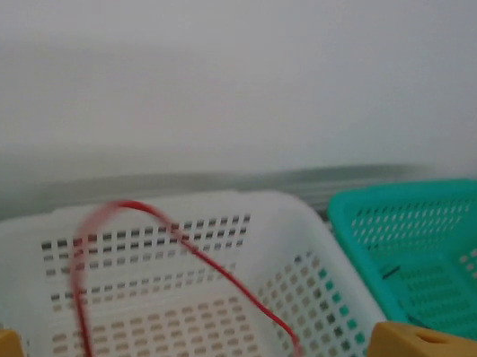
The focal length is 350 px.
Query: Direction in the image for moving the teal basket at x=409, y=235 to the white basket at x=183, y=343? Answer up or down.
Result: down
Query: Left or right: which way does the teal basket at x=409, y=235 travel to reach the white basket at x=183, y=343 in this shot?
Result: left
